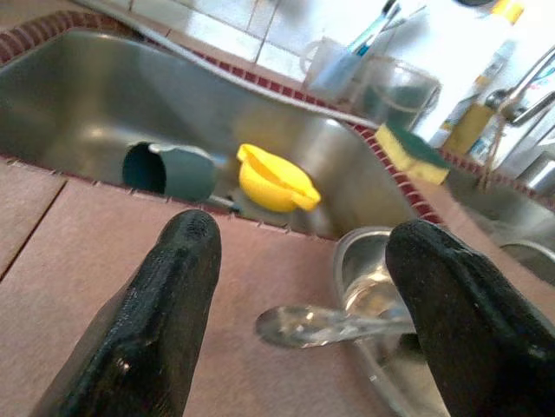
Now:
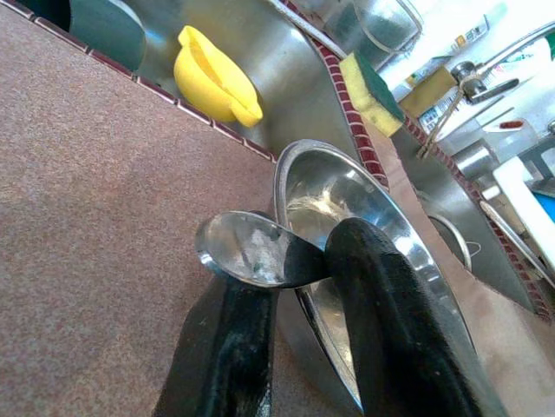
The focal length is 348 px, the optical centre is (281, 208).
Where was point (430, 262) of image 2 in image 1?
hidden
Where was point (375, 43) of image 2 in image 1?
[400, 109]
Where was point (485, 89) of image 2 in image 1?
[525, 109]
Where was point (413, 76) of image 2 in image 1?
[446, 121]
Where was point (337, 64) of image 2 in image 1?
[373, 136]
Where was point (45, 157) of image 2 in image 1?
hidden
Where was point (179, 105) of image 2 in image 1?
[260, 224]
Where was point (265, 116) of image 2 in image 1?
[323, 196]
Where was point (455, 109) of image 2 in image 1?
[502, 134]
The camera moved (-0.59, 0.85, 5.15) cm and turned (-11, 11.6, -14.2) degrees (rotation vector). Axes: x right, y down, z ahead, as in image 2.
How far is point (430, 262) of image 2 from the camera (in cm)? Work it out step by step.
Same point in image 1: hidden, so can't triangulate
Depth ≈ 21.5 cm
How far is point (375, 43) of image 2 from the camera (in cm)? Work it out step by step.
Same point in image 1: (400, 109)
Lens distortion: small
Corrected for the turn = (400, 109) rotated by (11, -11.6, 14.2) degrees = (360, 65)
Shift in y = 65 − 43 = 22 px
Pixels from centre = 65 − 208 = -143 px
Depth = (focal length × move down − pixels from centre × move ahead) / shift = (348 × 0.85 − (-143) × 5.15) / 22 = (295.8 − (-736.45)) / 22 = 1032.25 / 22 = 46.9 cm
